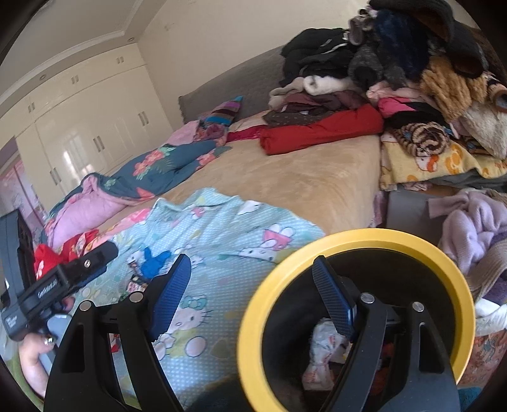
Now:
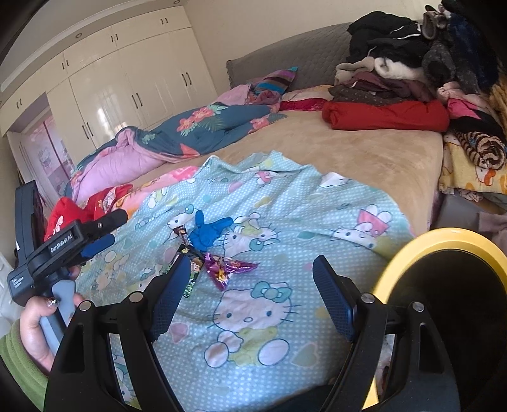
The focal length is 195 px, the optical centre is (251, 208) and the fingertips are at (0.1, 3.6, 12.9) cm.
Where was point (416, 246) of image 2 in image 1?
[300, 256]
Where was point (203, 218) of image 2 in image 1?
[151, 253]
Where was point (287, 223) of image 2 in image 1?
[210, 249]
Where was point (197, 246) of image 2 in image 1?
[146, 275]
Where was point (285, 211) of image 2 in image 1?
[210, 240]
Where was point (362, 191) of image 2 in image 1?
[271, 213]
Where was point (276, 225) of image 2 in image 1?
[202, 252]
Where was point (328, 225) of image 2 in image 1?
[238, 246]
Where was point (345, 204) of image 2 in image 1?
[255, 226]
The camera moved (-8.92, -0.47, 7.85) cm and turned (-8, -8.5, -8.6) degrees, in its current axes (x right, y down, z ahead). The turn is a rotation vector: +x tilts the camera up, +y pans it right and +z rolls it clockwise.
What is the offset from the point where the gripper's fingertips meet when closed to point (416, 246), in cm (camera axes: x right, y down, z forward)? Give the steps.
In image 1: (300, 256)
Lens distortion: too large to triangulate
Depth by eye: about 15.6 cm
Right of the camera: about 18.4 cm
Down from the camera: about 4.3 cm
Offset = (right, down, depth) - fingertips = (18.4, 4.3, 15.6) - (0.1, 3.6, 12.9) = (18.3, 0.7, 2.7) cm
Between the fingers? no
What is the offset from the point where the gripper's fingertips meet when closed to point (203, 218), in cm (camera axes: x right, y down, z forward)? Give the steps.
In image 1: (151, 253)
Lens distortion: too large to triangulate
Depth by eye: about 36.4 cm
Right of the camera: about -9.3 cm
Down from the camera: about 2.0 cm
Offset = (right, down, depth) - fingertips = (-9.3, 2.0, 36.4) - (0.1, 3.6, 12.9) = (-9.4, -1.6, 23.5) cm
Between the fingers? no
